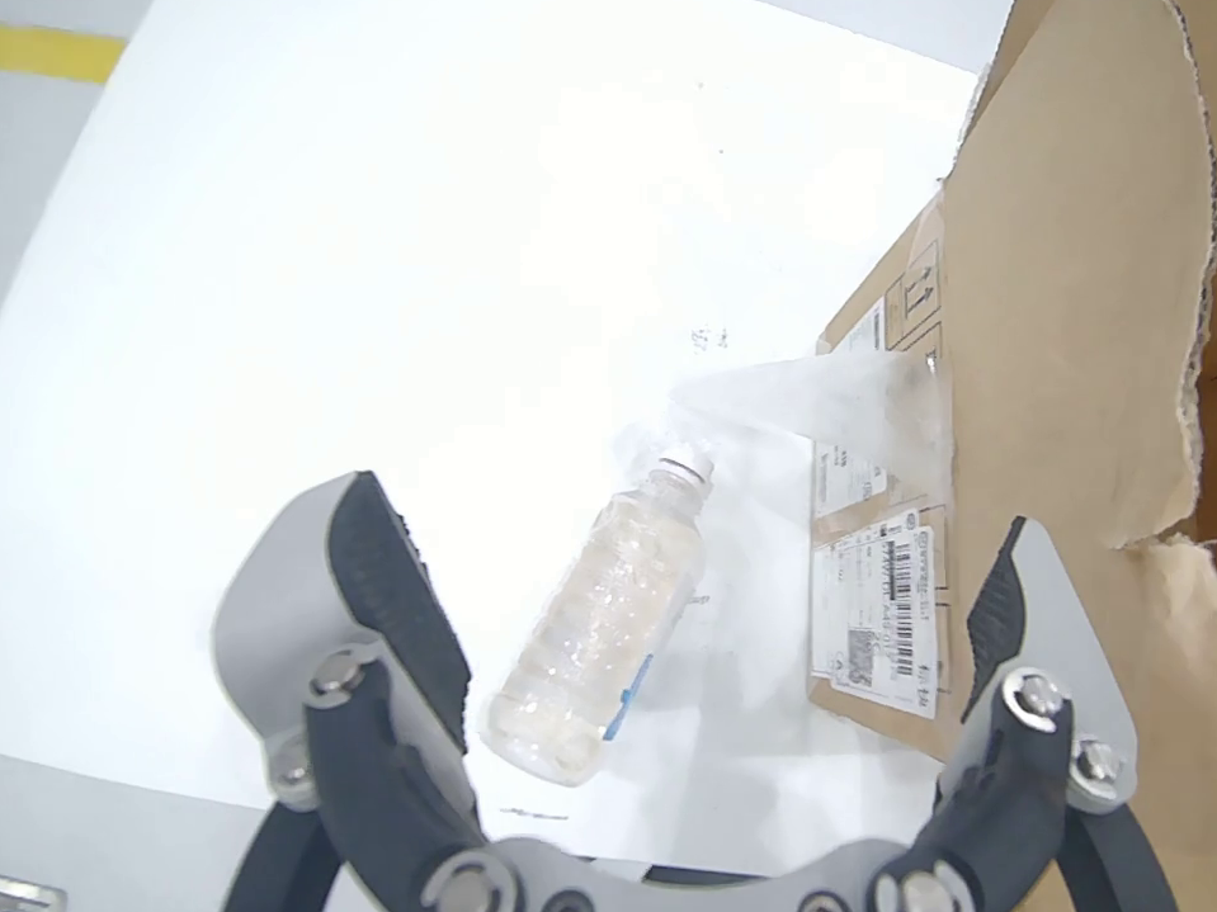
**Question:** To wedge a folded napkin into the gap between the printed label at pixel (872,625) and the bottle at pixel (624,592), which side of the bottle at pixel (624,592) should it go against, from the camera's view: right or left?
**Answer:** right

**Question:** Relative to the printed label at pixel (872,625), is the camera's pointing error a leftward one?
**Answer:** yes

